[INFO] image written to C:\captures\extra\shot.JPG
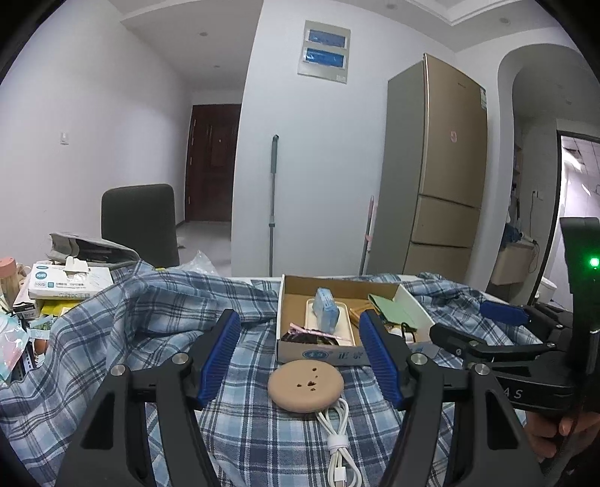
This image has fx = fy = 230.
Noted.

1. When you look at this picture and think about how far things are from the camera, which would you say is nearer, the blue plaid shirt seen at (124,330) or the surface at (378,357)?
The surface at (378,357)
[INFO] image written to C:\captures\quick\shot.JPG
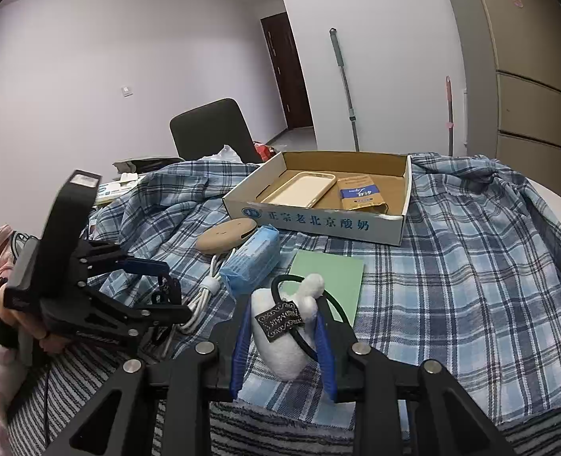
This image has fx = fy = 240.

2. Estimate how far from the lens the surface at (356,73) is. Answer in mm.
About 1098 mm
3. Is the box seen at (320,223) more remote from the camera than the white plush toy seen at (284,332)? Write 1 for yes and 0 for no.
1
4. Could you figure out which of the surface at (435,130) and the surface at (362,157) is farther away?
The surface at (435,130)
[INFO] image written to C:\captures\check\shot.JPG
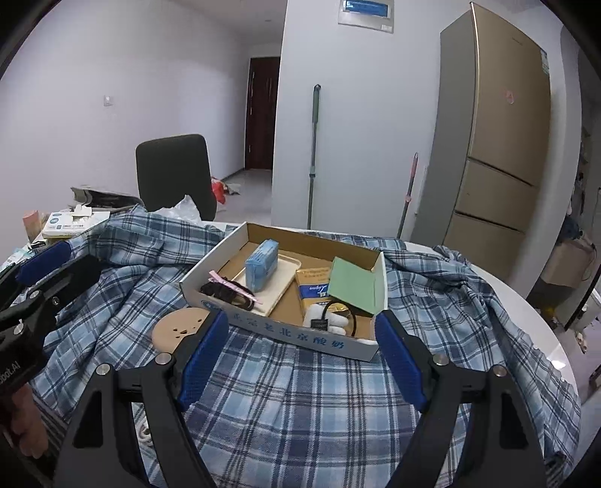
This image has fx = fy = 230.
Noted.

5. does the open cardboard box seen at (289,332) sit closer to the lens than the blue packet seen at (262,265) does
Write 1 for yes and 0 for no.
1
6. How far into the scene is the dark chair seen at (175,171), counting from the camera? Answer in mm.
About 891 mm
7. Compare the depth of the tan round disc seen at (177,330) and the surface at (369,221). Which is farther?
The surface at (369,221)
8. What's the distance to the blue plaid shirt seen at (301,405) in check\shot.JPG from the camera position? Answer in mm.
About 180 mm
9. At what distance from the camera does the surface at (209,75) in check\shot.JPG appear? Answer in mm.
About 2101 mm
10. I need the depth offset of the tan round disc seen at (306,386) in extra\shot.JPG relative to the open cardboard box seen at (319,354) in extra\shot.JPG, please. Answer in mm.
About -49 mm
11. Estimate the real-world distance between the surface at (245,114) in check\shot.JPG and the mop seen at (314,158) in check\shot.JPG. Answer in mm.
About 3051 mm
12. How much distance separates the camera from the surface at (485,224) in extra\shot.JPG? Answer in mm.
About 1208 mm
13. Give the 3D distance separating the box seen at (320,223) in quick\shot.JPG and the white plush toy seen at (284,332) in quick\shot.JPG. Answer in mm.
About 185 mm
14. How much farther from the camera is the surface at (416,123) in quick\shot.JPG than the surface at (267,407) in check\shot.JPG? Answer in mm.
947 mm
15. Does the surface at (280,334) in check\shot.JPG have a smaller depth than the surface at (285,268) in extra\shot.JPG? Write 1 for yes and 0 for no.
1
